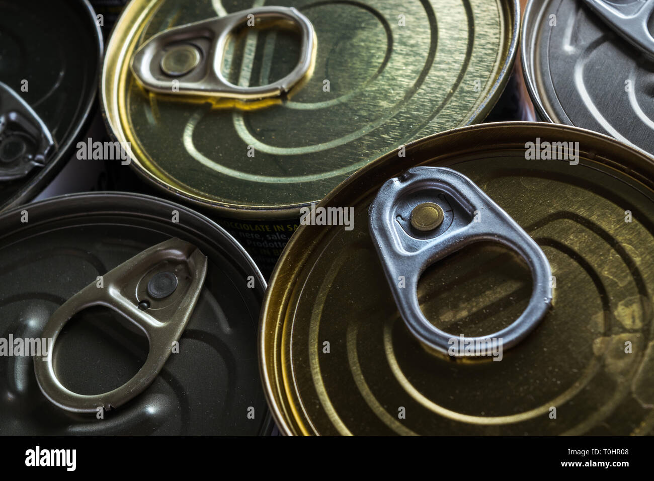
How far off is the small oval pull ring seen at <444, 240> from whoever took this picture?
15.1 cm

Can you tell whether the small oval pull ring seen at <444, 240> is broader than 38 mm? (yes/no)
no

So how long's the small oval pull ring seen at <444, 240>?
3.5 cm

